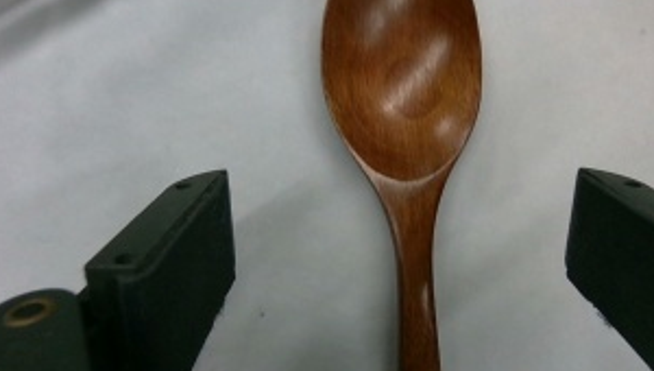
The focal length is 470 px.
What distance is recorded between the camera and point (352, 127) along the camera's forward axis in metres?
0.12

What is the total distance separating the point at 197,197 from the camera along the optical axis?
0.277 ft

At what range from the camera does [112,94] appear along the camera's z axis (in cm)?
12.6

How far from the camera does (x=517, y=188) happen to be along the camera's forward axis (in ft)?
0.42

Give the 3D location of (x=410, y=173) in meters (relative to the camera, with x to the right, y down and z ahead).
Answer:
(0.021, -0.003, 0.116)

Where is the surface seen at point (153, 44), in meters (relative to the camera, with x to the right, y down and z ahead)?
(-0.046, -0.037, 0.128)

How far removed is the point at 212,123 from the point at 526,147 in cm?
8.6

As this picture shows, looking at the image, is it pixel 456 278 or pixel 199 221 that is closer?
pixel 199 221

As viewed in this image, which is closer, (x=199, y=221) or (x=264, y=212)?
(x=199, y=221)

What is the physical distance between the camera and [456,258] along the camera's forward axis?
12.6 cm

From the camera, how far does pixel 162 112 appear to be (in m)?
0.13

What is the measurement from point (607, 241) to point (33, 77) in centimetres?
13.9

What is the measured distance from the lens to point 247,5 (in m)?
0.13

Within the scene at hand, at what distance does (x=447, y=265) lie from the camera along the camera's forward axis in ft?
0.41

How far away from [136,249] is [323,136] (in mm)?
67

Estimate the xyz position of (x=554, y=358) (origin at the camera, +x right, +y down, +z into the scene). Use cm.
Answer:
(6.2, 4.7, 12.5)

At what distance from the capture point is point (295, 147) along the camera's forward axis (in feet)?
0.42

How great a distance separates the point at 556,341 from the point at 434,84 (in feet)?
0.25

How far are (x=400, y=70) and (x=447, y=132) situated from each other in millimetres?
19

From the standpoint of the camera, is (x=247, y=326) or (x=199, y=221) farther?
(x=247, y=326)

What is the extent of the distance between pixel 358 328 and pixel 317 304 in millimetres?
12
